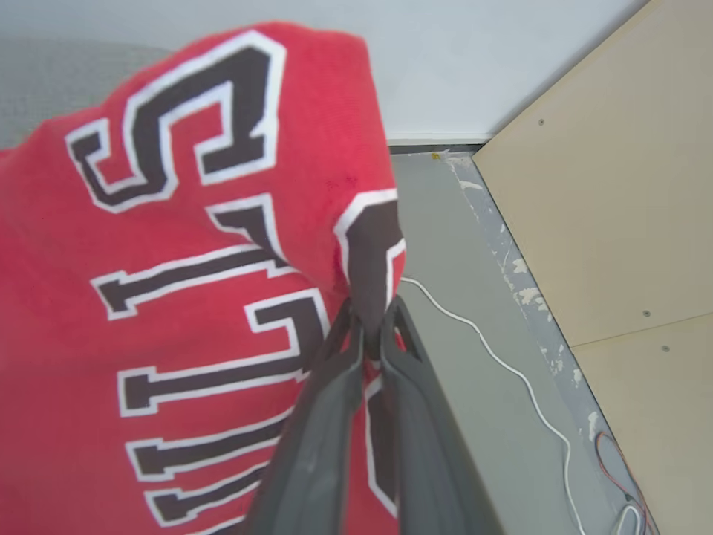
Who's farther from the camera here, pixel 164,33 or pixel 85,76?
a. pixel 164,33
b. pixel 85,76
a

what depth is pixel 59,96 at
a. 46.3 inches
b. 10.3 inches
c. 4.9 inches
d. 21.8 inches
b

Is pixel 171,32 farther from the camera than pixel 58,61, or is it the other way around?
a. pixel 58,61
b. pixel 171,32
b

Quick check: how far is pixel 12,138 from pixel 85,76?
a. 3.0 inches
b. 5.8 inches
a

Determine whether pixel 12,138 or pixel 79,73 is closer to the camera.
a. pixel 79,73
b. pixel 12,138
b

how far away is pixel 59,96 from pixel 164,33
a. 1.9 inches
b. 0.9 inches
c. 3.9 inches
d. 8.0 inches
d

